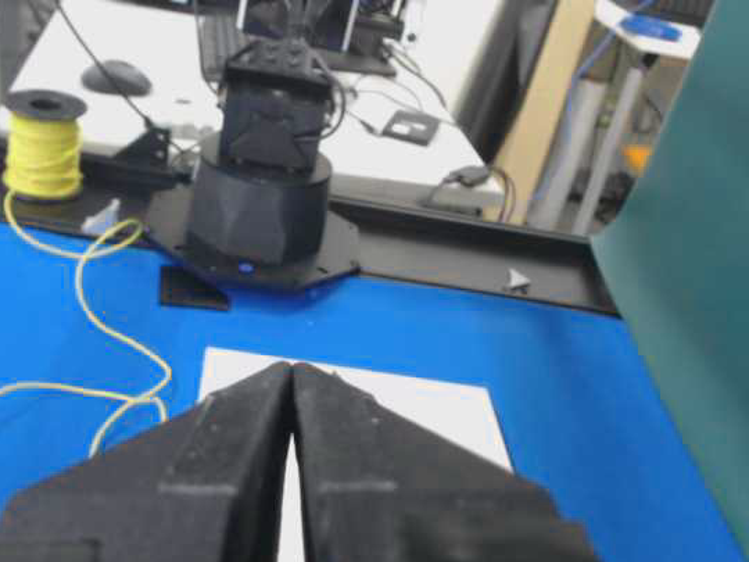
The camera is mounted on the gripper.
Query: I'd like the real length of the yellow solder spool near (45, 142), please. Reply in plain English.
Result: The estimate for the length of the yellow solder spool near (45, 142) is 100 mm.
Query: 40 mm: is the yellow solder spool near (45, 142) wider than that?
Result: yes
Query: The yellow solder spool near (45, 142) is how far from the camera? Reply in plain English.
Result: The camera sees the yellow solder spool near (45, 142) at a depth of 776 mm.
